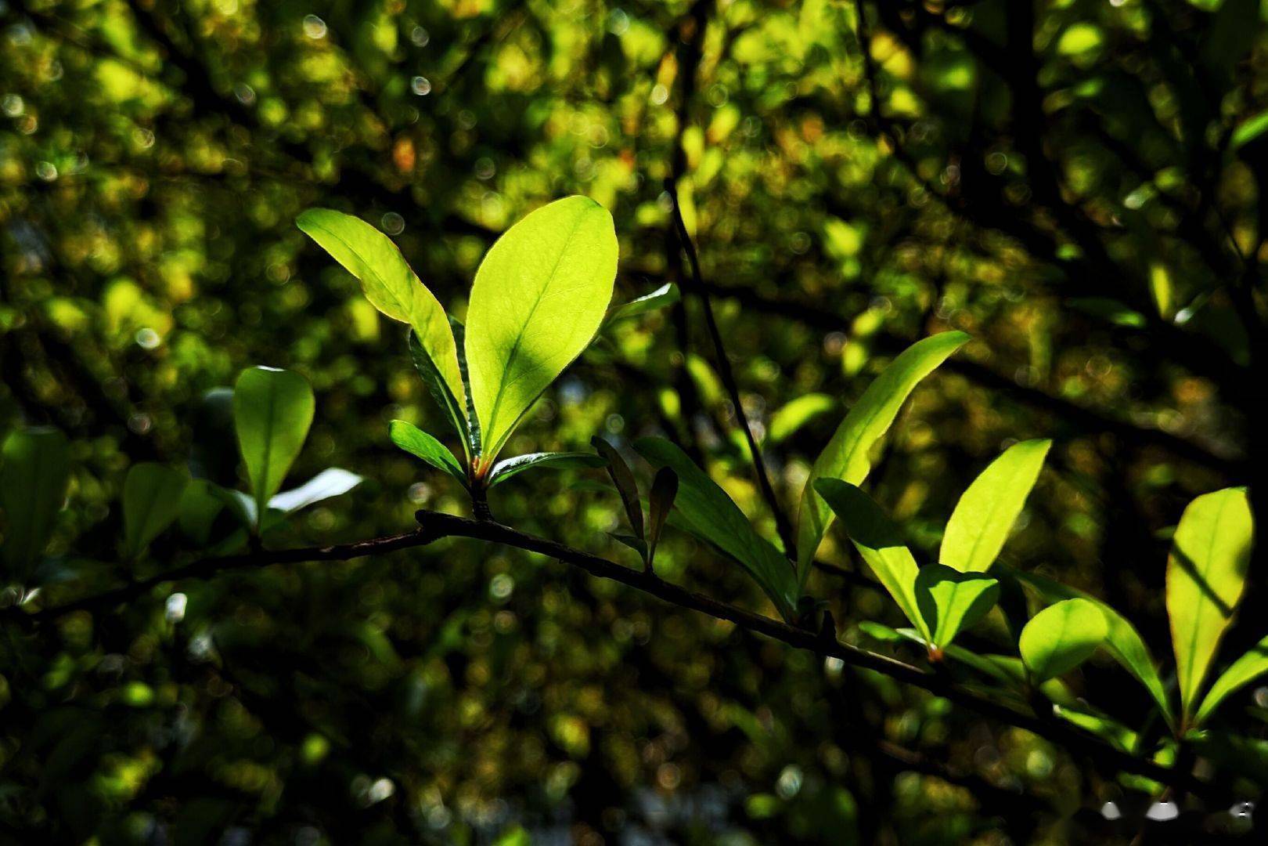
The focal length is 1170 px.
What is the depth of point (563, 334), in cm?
18.3
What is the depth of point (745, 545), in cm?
18.6
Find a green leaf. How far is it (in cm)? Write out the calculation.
Pixel: (537, 309)
Opposite edges: (484, 456), (585, 197)
Size in pixels = √((585 − 484)² + (456 − 197)²) = 278 px
Real size ≈ 4.3 cm
Depth = focal length × real size / size in pixels = 1170 × 4.3 / 278 = 18.1 cm
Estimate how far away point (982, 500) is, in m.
0.197
